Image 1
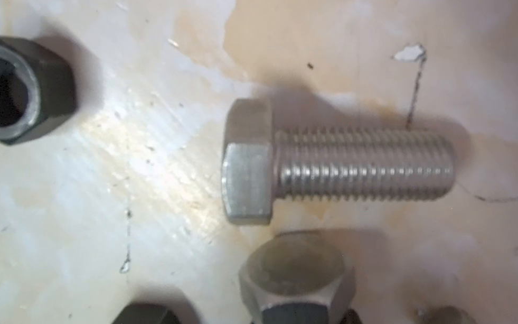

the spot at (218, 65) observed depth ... 89 mm
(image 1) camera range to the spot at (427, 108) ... 83 mm
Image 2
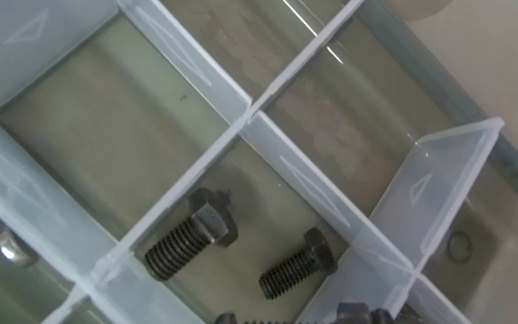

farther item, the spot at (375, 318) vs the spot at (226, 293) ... The spot at (226, 293)
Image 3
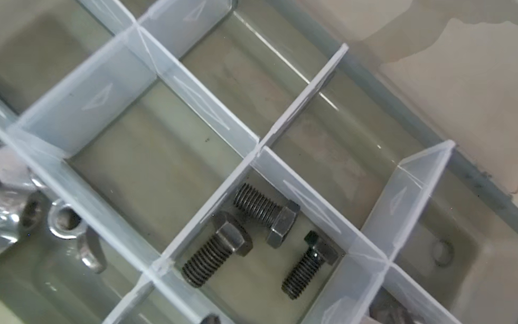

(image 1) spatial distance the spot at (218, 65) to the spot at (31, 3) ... 48 mm
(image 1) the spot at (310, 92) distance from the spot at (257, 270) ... 41 mm
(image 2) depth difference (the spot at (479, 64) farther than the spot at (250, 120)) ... 75 mm
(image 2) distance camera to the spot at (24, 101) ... 153 mm
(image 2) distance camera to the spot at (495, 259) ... 179 mm
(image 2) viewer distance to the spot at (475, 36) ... 189 mm
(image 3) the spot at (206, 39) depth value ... 218 mm
